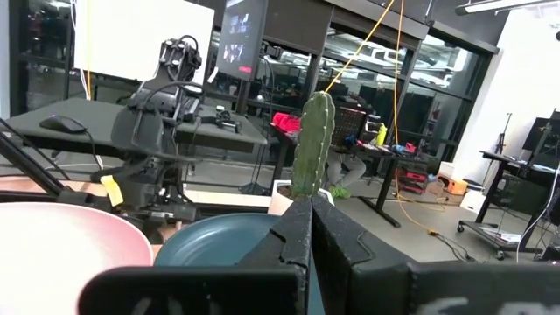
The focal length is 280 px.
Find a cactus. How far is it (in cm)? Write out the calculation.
Location: (318, 115)
Opposite edges: (298, 143), (328, 149)
Size in the image = sqrt((328 - 298)**2 + (149 - 143)**2) = 31 px
True size ~ 6.0 cm
Depth = focal length * true size / size in the image = 280 * 6.0 / 31 = 54.2 cm
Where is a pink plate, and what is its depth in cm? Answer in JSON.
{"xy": [66, 241], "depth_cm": 26.4}
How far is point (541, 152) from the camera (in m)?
2.602
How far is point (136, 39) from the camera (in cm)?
258.5
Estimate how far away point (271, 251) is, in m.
0.063
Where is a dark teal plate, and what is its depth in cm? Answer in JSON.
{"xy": [213, 243], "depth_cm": 29.3}
